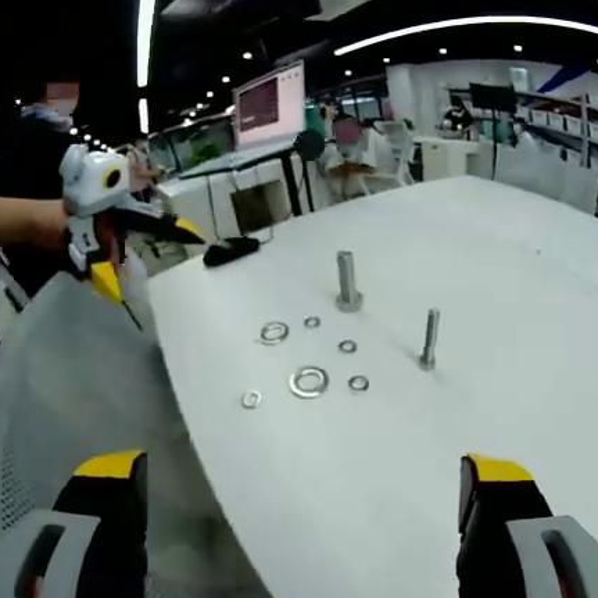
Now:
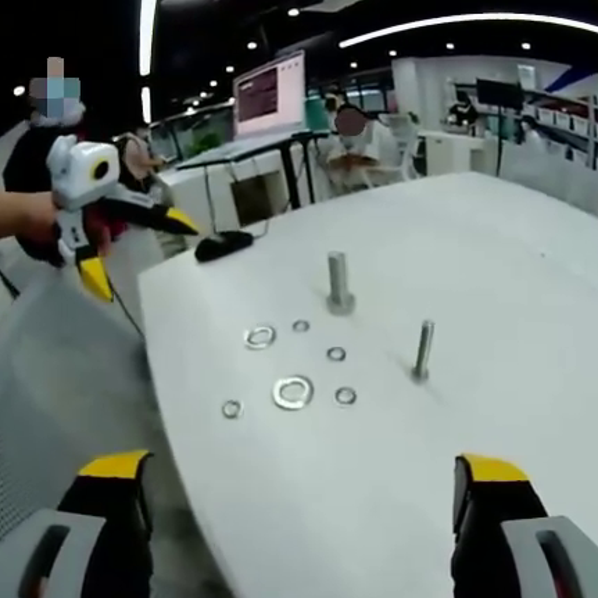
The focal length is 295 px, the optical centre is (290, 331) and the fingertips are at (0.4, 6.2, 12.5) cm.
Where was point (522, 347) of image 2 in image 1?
[524, 336]
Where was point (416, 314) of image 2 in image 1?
[422, 306]
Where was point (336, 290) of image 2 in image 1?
[345, 288]
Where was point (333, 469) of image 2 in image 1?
[349, 453]
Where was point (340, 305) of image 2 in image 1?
[349, 303]
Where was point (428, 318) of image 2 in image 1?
[433, 307]
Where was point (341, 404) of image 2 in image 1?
[355, 391]
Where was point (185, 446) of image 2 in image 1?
[205, 439]
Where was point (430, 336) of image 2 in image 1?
[436, 324]
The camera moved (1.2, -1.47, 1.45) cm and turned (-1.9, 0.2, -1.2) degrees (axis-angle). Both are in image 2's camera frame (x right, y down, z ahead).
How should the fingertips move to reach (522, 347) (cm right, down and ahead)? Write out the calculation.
Match in image 1: (524, 336)
Lens distortion: too large to triangulate
Depth ≈ 22.9 cm
Right of the camera ≈ 23.4 cm
Down from the camera ≈ 1.6 cm
Offset = (right, down, depth) − fingertips = (23.4, 1.6, 22.9) − (0.4, 6.2, 12.5) = (23.0, -4.6, 10.4) cm
If I closed now, would that point be between the fingertips? no
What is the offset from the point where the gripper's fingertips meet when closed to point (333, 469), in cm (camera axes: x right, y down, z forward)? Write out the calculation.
Match in image 1: (349, 453)
Lens distortion: too large to triangulate
Depth ≈ 18.8 cm
Right of the camera ≈ 3.0 cm
Down from the camera ≈ 9.6 cm
Offset = (right, down, depth) − fingertips = (3.0, 9.6, 18.8) − (0.4, 6.2, 12.5) = (2.6, 3.4, 6.3) cm
If I closed now, would that point be between the fingertips? no
